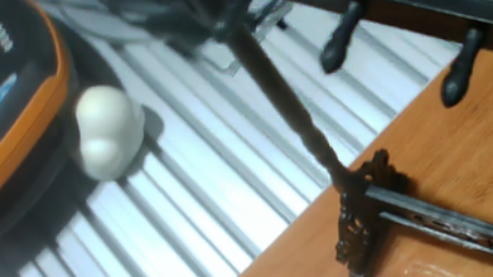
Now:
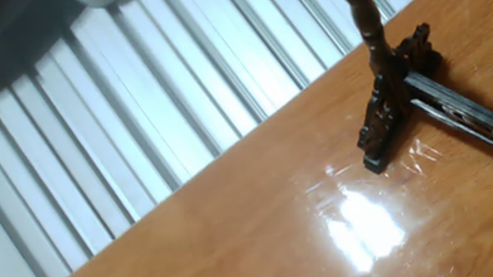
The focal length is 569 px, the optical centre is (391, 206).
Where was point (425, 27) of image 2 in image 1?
[383, 151]
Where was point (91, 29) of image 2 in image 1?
[104, 200]
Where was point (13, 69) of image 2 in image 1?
[36, 244]
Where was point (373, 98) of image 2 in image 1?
[342, 215]
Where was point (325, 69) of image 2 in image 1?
[309, 203]
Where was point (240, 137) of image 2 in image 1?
[238, 274]
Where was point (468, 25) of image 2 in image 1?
[428, 148]
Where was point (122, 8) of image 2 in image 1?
[130, 179]
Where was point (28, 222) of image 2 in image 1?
out of view
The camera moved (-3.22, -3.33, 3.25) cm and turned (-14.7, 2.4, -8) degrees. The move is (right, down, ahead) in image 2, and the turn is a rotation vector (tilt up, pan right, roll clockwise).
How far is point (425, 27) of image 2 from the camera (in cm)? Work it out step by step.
Same point in image 1: (383, 151)
Lens distortion: small
With the camera's turn undone = (383, 151) rotated by (14.7, -2.4, 8) degrees = (377, -6)
Shift in x = 377 - 425 = -48 px
Pixels from centre = 377 - 391 = -14 px
Depth = (focal length * move right - pixels from centre * move ahead) / shift = (569 * (-3.22) - (-14) * 3.25) / (-48) = (-1832.18 - (-45.5)) / (-48) = -1786.68 / (-48) = 37.2 cm
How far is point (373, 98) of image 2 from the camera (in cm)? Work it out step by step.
Same point in image 1: (342, 215)
Lens distortion: small
With the camera's turn undone = (342, 215) rotated by (14.7, -2.4, 8) degrees = (326, 57)
Shift in x = 326 - 373 = -47 px
Pixels from centre = 326 - 391 = -65 px
Depth = (focal length * move right - pixels from centre * move ahead) / shift = (569 * (-3.22) - (-65) * 3.25) / (-47) = (-1832.18 - (-211.25)) / (-47) = -1620.93 / (-47) = 34.5 cm
